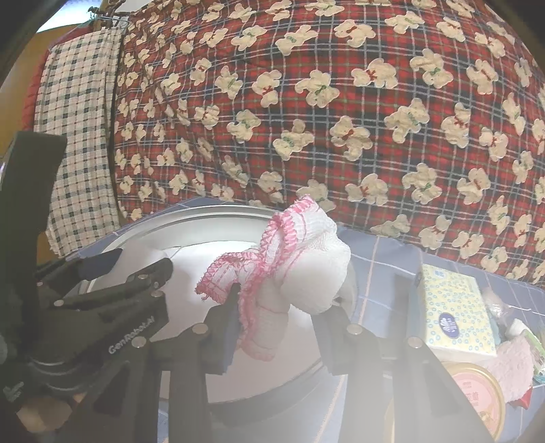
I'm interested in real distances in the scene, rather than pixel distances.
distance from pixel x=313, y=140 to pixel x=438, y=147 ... 22.1 cm
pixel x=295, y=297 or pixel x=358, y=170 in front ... pixel x=295, y=297
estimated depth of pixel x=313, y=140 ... 33.5 cm
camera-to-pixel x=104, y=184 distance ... 61.7 cm
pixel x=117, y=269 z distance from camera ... 15.6 cm
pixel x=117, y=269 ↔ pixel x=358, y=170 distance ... 36.7 cm
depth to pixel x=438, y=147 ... 24.0 cm
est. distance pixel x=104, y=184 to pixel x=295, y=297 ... 90.1 cm
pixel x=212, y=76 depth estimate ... 34.9 cm
